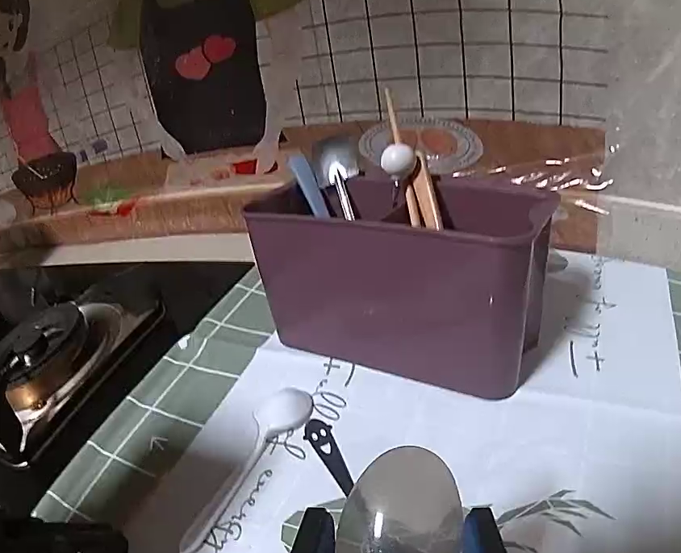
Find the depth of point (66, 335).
0.391 m.

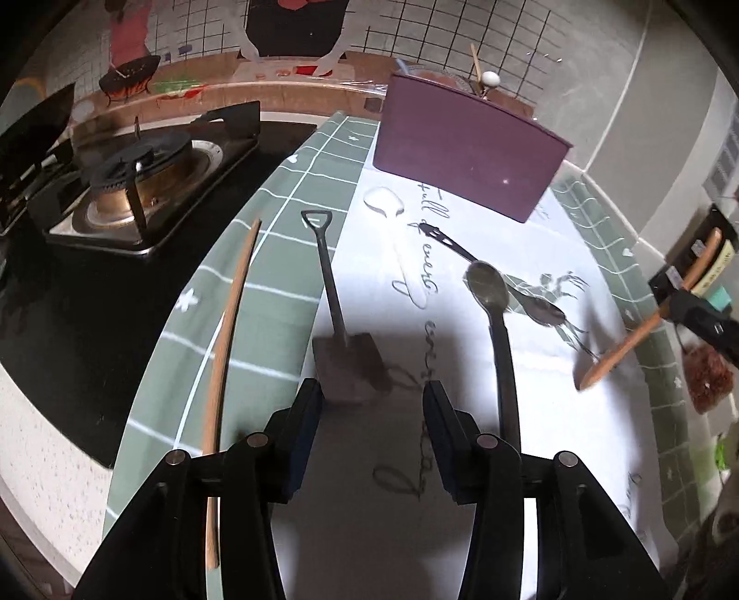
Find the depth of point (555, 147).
0.192 m.

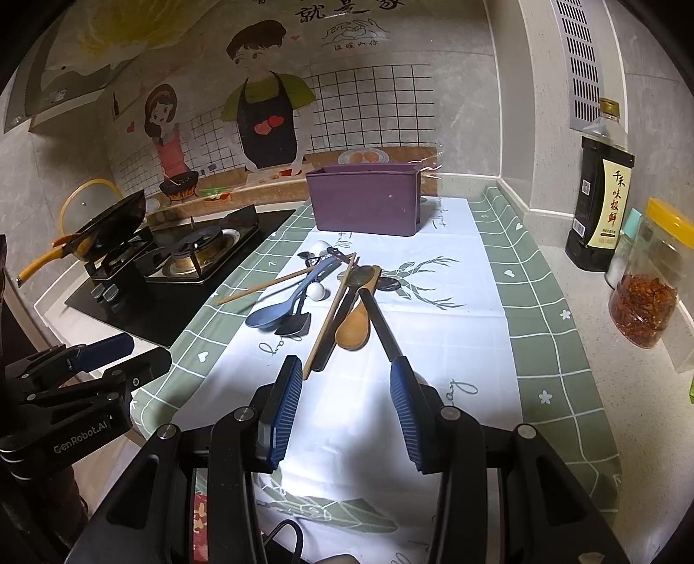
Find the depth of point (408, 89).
0.424 m.

